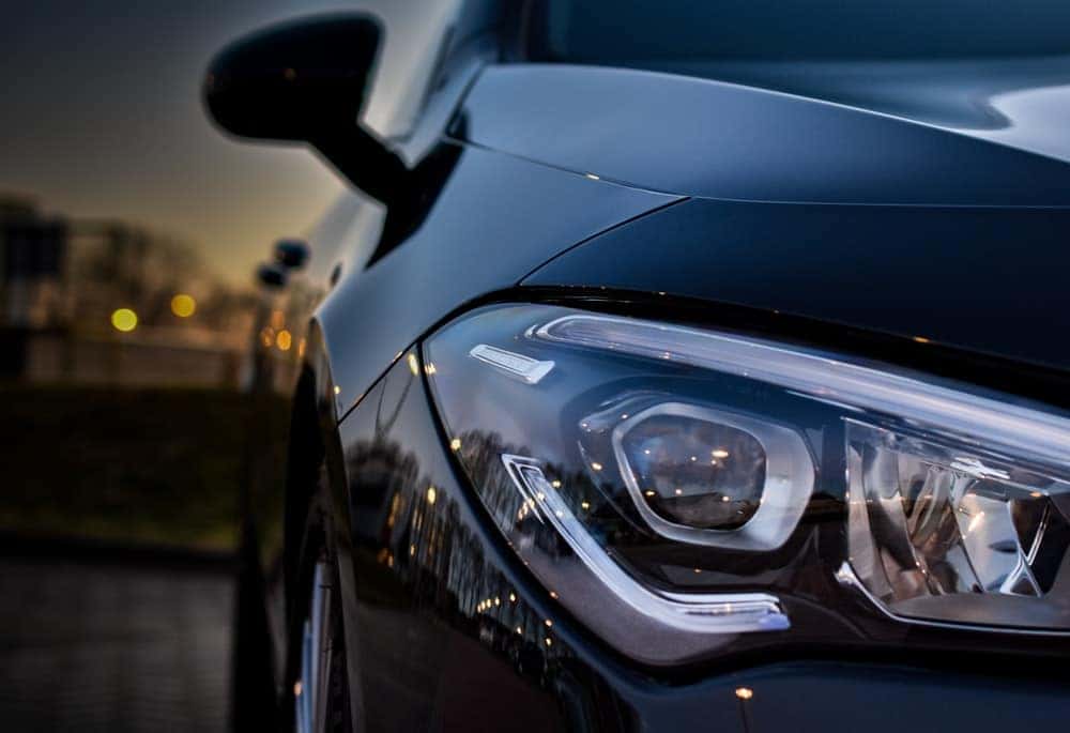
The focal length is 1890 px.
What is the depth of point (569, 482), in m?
1.551
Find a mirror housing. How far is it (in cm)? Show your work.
Pixel: (308, 94)
Edge pixels: (231, 43), (407, 169)
Size in the image = sqrt((407 - 231)^2 + (169 - 43)^2) = 216 px
Actual size ≈ 26.0 cm
Distance = focal length * actual size / size in the image = 1890 * 26.0 / 216 = 227.5 cm
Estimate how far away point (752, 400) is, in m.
1.529
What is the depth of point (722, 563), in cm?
150.6
